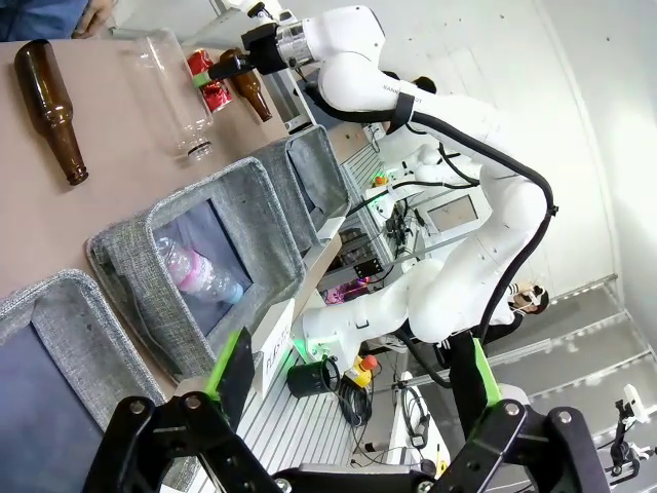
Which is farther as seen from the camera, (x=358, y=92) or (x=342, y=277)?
(x=342, y=277)

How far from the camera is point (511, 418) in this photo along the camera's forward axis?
0.088m

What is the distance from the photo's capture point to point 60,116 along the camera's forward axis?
325mm

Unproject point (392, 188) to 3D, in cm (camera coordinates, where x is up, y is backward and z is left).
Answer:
(34.9, -200.8, -35.2)

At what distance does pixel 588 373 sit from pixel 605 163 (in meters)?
1.838

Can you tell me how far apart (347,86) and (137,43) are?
15.21 inches

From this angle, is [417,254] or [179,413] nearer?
[179,413]

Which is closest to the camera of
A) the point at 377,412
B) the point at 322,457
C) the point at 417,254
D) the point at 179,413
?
the point at 179,413

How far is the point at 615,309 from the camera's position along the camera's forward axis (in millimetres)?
2917

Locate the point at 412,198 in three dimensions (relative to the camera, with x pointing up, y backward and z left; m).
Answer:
(0.397, -2.717, -0.624)

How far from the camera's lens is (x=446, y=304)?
0.784m

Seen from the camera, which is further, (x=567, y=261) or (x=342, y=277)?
(x=567, y=261)

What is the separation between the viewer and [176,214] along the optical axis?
0.500 m

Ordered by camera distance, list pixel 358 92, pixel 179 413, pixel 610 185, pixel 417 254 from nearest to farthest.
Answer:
1. pixel 179 413
2. pixel 358 92
3. pixel 417 254
4. pixel 610 185

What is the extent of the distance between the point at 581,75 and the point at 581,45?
28.7 centimetres

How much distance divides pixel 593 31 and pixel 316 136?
100.46 inches

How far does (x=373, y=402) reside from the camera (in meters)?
1.185

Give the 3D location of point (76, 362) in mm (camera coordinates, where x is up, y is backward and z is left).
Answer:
(-107, -292, 244)

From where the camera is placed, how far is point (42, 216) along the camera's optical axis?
0.322 meters

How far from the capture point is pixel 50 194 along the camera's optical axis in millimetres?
337

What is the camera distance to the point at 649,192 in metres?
2.046

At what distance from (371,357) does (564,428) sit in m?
1.044

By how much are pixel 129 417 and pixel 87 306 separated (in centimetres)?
23.3
